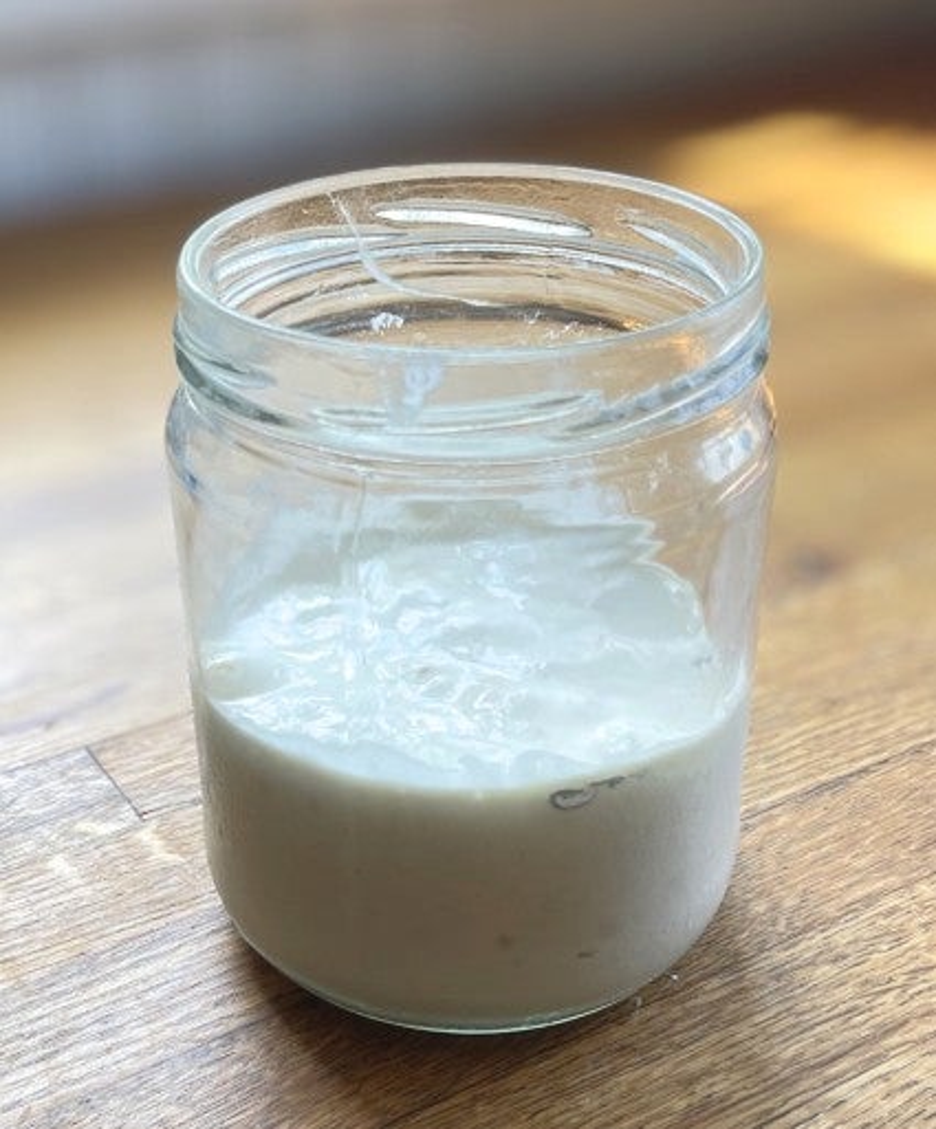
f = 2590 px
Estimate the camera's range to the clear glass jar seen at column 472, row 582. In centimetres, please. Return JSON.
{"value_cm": 38.1}

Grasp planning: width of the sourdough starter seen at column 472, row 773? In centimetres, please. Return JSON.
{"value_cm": 7.5}

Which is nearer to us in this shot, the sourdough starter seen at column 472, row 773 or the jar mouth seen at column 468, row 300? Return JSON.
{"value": "sourdough starter"}

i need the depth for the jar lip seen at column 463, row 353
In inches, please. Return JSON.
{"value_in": 13.1}

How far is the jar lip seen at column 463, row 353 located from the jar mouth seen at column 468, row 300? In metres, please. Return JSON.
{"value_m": 0.091}

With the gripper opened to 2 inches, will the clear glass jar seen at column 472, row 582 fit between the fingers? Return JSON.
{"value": false}

